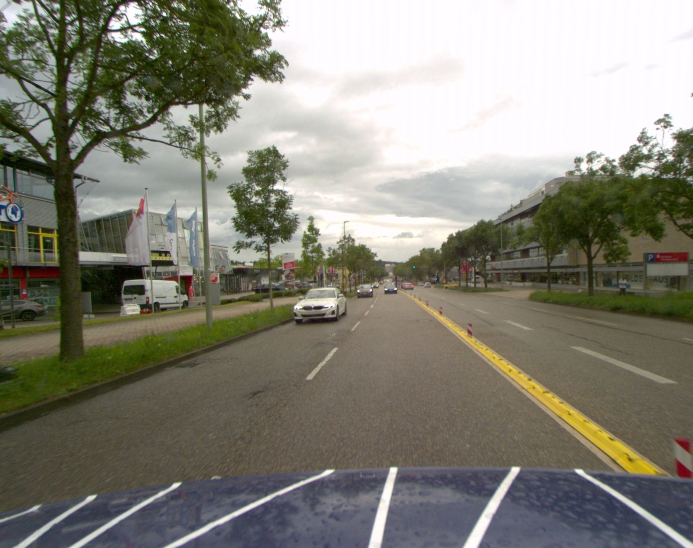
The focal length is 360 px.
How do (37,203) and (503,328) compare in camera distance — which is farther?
(37,203)

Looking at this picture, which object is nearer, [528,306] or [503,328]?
[503,328]

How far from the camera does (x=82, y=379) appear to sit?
647 cm

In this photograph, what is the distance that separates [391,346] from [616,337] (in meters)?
6.32

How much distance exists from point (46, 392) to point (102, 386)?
745 mm

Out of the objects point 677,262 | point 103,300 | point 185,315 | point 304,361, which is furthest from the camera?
point 103,300

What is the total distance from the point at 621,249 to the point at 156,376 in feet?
97.1

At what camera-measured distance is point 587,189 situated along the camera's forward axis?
21666 millimetres

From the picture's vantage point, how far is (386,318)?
16.4 meters

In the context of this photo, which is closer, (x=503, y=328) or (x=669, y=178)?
(x=503, y=328)

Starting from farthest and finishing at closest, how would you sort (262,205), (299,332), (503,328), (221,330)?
(262,205)
(299,332)
(221,330)
(503,328)

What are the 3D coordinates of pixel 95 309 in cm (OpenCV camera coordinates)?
(-2389, 351, 3872)

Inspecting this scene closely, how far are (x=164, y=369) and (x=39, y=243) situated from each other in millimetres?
34952

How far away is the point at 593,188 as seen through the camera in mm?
21605

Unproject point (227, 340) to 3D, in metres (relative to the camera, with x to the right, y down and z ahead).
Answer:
(-3.36, 1.96, 11.09)

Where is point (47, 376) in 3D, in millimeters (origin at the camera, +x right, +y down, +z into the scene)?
(-4712, 1658, 6460)

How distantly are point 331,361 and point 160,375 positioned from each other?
337 centimetres

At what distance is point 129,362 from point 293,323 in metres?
9.47

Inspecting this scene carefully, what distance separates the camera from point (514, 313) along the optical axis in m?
16.1

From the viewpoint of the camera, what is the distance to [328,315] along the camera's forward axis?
1504 cm

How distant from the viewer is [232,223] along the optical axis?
16.0 metres

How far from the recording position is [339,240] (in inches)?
1788

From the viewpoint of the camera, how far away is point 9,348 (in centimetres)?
1089
